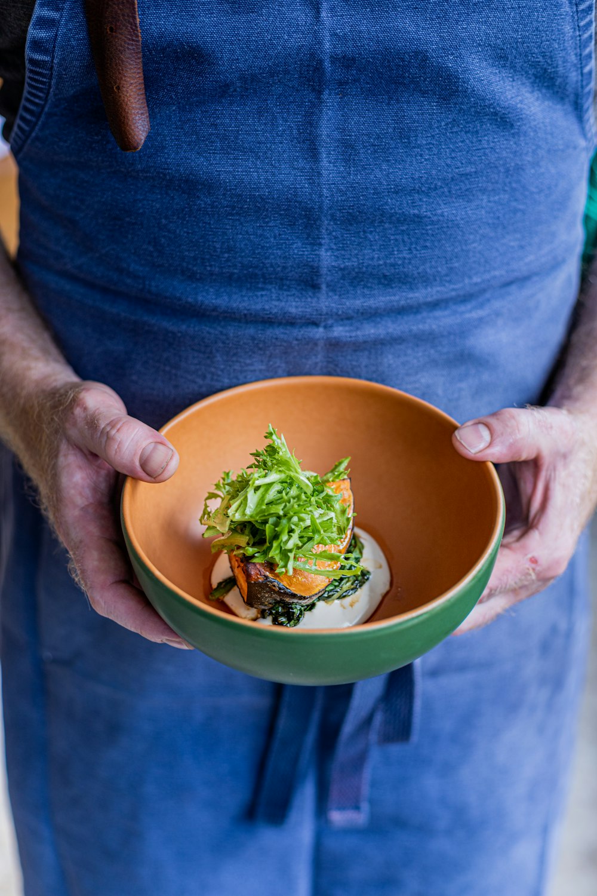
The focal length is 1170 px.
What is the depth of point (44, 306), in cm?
65.0
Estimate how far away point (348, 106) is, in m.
0.55
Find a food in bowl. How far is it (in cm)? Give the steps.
Location: (292, 545)
Edges: (229, 471), (360, 622)
Size in pixels = sqrt((360 - 229)^2 + (622 - 471)^2) = 200 px
Real size: about 9.5 cm
Depth = focal length * real size / size in pixels = 1170 * 9.5 / 200 = 55.6 cm
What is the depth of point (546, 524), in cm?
59.7
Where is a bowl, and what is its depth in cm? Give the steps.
Location: (390, 505)
Edges: (125, 527), (503, 521)
Size in pixels = sqrt((503 - 125)^2 + (527 - 521)^2) = 378 px
Real size: about 18.9 cm
Depth = focal length * real size / size in pixels = 1170 * 18.9 / 378 = 58.5 cm
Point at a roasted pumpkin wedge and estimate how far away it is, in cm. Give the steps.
Location: (299, 580)
Edges: (245, 603), (351, 521)
Size in pixels = sqrt((351 - 245)^2 + (603 - 521)^2) = 134 px
Real size: about 6.4 cm
Depth = focal length * real size / size in pixels = 1170 * 6.4 / 134 = 55.9 cm
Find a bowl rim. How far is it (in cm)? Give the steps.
Location: (317, 632)
Edges: (121, 506), (505, 519)
Size in pixels = sqrt((505 - 121)^2 + (519 - 506)^2) = 384 px
Real size: about 17.0 cm
Depth = focal length * real size / size in pixels = 1170 * 17.0 / 384 = 51.8 cm
